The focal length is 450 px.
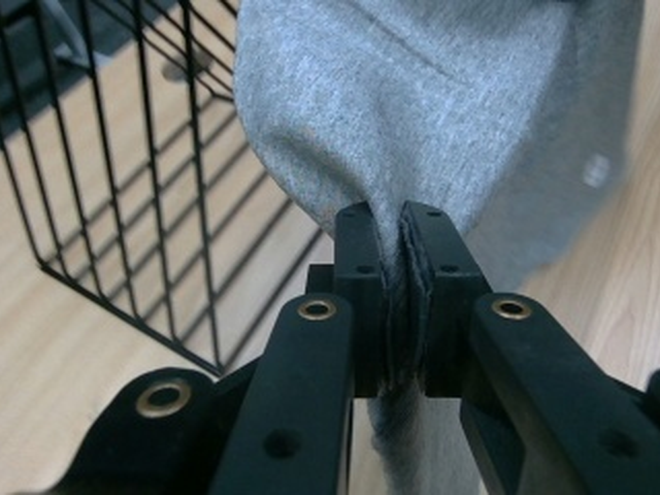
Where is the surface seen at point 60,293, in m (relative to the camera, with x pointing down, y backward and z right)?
(0.030, -0.298, -0.173)

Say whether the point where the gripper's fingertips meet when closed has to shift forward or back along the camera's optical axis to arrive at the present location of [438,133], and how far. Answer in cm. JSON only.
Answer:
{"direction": "forward", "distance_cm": 2.2}

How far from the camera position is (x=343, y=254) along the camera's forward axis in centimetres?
9.0

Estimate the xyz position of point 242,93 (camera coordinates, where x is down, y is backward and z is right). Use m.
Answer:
(-0.045, -0.134, -0.026)

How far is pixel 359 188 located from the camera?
0.372 ft

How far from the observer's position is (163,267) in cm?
26.4

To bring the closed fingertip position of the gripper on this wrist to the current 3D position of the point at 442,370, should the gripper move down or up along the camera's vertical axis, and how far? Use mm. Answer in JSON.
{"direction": "down", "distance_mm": 22}

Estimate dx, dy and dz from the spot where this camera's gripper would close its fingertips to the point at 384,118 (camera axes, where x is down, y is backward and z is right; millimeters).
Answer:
(-38, -13, -1)

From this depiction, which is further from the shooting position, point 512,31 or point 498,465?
point 512,31

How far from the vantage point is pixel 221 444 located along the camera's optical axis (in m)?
0.07

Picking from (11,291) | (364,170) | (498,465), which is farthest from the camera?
(11,291)

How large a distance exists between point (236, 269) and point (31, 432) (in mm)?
138

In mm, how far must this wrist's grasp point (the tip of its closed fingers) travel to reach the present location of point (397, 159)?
27

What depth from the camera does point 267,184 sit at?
0.32m

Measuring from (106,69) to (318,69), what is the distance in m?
0.40

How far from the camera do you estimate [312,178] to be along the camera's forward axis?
12.3 centimetres

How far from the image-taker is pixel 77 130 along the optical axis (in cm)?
39.1

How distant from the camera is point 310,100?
11.9cm

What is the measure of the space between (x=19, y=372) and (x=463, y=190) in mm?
278

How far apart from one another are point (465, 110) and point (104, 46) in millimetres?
1923

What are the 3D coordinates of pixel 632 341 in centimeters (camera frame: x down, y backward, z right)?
(4.9, -22.3, 15.7)

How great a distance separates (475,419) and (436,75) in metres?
0.11

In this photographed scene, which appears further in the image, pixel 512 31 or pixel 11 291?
pixel 11 291

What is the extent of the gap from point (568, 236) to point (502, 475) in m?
0.23

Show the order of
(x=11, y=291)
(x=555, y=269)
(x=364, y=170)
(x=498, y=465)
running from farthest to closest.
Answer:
(x=11, y=291)
(x=555, y=269)
(x=364, y=170)
(x=498, y=465)

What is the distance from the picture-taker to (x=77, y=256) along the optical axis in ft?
1.02

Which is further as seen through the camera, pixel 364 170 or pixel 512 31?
pixel 512 31
